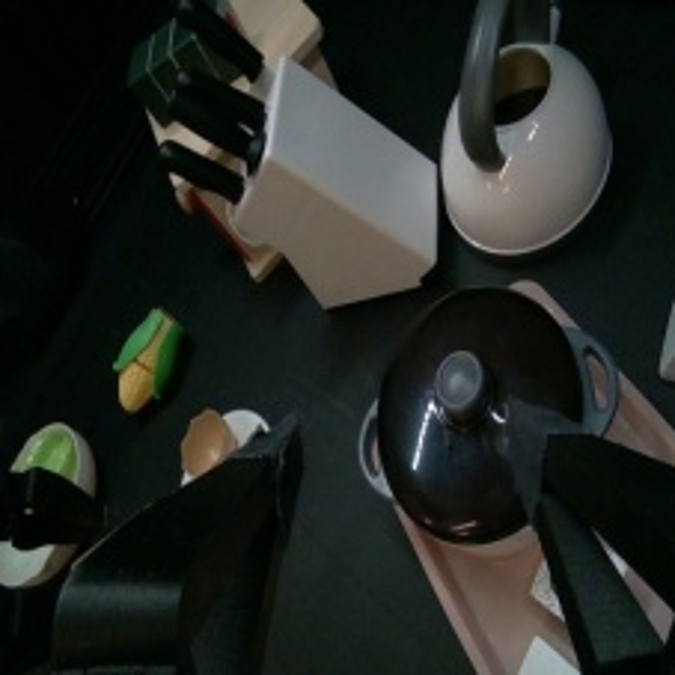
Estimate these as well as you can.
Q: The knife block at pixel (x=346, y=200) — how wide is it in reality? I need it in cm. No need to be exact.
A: 14 centimeters
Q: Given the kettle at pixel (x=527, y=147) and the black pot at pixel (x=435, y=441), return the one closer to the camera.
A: the black pot
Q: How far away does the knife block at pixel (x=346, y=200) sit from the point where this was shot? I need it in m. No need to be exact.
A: 0.32 meters
